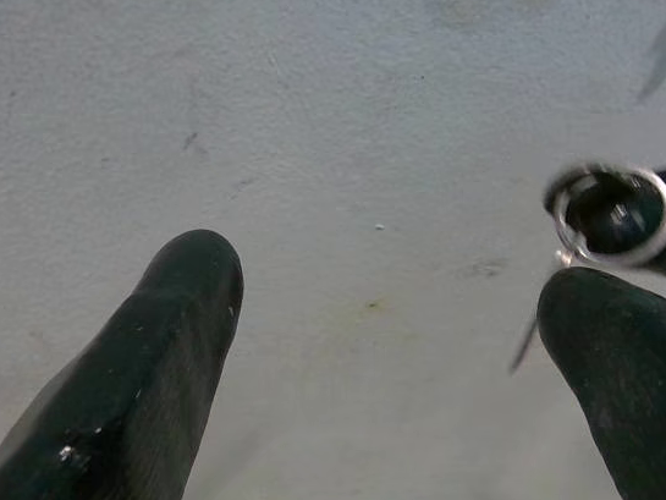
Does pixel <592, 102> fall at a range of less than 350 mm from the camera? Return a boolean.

True

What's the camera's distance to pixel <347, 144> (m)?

About 0.242 m.

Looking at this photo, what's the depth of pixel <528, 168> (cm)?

Estimated at 26.9 cm.

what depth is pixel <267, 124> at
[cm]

Looks like 22.8 cm.

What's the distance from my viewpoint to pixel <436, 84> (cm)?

Around 23.1 cm.

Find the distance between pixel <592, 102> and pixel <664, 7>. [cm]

It comes to 5.1 cm.

